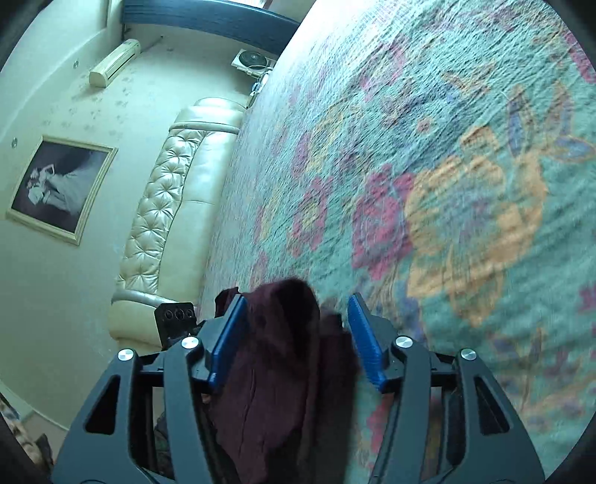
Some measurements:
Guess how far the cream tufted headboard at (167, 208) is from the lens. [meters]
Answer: 1.33
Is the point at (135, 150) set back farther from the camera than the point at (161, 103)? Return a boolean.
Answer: false
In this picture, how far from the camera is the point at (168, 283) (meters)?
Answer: 1.19
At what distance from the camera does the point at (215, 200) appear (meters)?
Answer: 1.43
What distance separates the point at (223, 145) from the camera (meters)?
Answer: 1.56
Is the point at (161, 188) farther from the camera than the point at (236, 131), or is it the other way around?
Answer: point at (236, 131)
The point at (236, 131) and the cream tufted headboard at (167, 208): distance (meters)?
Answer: 0.82
